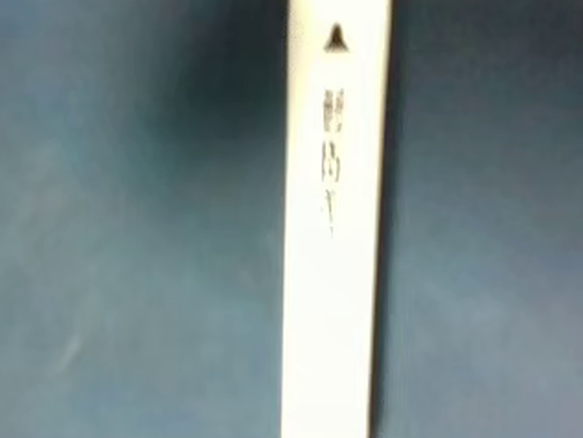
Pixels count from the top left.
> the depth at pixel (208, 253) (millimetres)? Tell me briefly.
From the lens, pixel (208, 253) is about 190 millimetres away.
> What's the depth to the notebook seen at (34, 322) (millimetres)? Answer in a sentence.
From the lens, the notebook seen at (34, 322) is about 201 millimetres away.
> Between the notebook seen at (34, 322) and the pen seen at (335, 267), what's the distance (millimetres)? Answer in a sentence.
Measured in 3D, the distance from the notebook seen at (34, 322) to the pen seen at (335, 267) is 59 millimetres.
